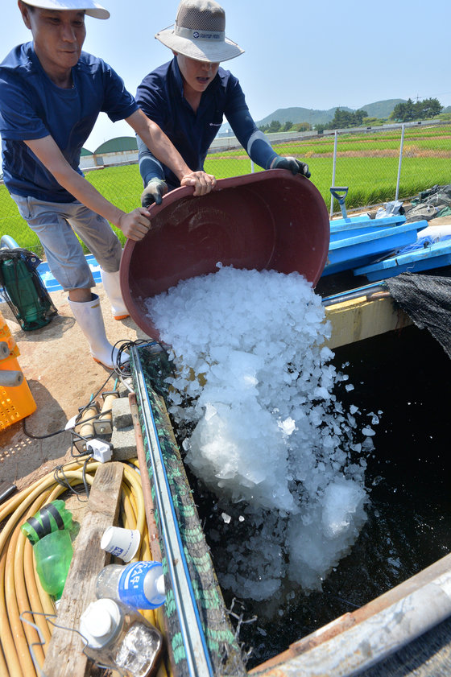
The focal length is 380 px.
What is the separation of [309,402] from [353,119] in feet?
247

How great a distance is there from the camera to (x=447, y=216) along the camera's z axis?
611 cm

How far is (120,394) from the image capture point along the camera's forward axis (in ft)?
7.38

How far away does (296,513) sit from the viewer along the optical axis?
2.09 meters

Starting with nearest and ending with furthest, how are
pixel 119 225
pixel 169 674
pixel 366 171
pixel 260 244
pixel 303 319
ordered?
pixel 169 674, pixel 119 225, pixel 303 319, pixel 260 244, pixel 366 171

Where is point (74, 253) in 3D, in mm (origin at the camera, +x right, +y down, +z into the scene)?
(-886, -496, 2213)

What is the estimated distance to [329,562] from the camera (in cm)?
205

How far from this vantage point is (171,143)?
1937mm

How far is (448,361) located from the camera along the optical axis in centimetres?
311

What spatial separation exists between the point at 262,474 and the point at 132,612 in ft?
2.45

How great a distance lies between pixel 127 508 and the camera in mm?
1661

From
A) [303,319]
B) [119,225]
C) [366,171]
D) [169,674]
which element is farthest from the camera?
[366,171]

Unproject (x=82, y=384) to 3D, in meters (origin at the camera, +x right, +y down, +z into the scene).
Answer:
(-0.95, 0.31, 2.51)

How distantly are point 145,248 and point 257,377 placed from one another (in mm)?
911

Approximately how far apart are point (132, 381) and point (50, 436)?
59 cm

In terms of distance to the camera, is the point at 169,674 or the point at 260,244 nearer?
the point at 169,674

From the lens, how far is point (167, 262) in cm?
210

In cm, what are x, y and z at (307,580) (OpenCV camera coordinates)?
(43, 128, 199)

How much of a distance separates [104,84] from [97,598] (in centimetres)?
232

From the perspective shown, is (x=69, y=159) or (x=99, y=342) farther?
(x=99, y=342)

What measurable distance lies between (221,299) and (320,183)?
10065mm

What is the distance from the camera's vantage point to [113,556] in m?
1.49

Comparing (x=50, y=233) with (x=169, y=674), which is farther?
(x=50, y=233)
